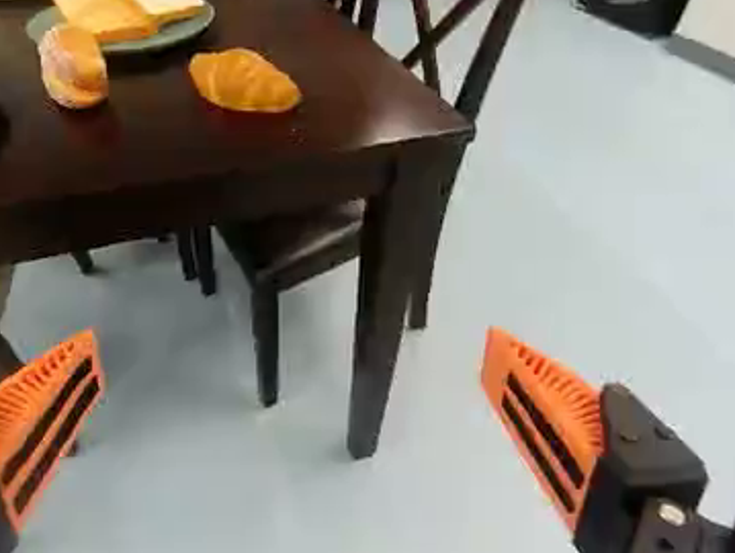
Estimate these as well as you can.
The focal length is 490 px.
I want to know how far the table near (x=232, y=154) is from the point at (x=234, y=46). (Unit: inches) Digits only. 10.7
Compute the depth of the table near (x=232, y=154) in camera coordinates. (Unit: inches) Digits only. 17.2
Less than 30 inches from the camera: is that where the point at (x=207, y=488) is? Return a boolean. False
